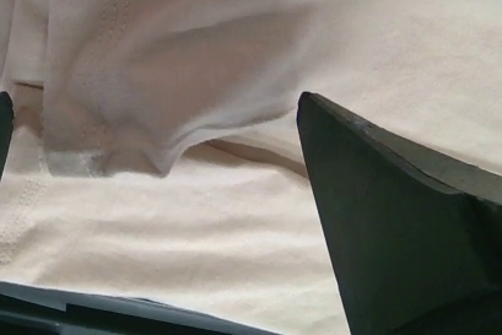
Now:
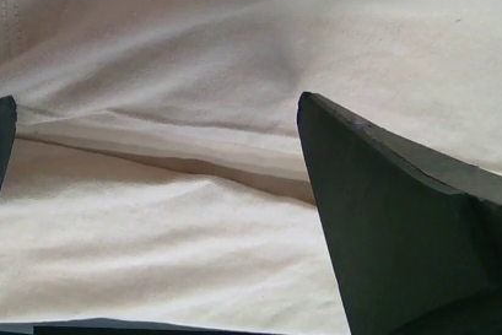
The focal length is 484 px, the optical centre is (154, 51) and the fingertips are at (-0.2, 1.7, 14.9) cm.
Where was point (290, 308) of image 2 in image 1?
[333, 316]
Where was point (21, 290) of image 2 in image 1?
[76, 259]
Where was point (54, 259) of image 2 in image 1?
[112, 232]
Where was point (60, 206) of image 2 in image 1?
[127, 179]
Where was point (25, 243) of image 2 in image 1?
[87, 213]
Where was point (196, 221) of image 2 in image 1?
[256, 211]
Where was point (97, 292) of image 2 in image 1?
[148, 272]
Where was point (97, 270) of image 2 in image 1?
[151, 249]
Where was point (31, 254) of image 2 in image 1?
[90, 225]
